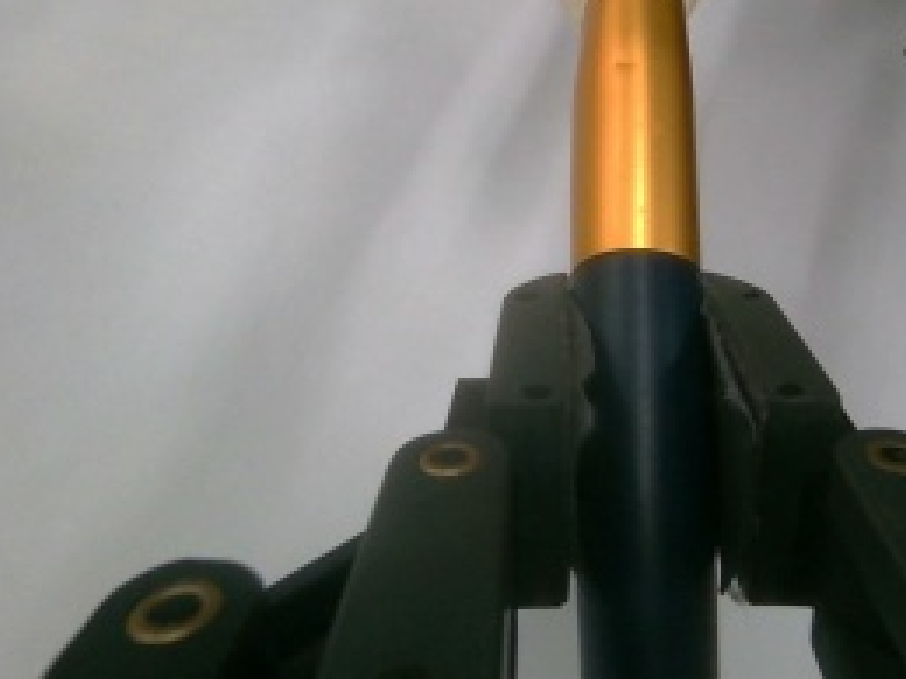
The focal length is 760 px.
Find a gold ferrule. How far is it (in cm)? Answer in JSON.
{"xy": [634, 194], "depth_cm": 8.5}
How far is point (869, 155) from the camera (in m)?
0.24
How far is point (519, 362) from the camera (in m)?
0.08
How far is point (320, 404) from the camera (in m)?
0.16
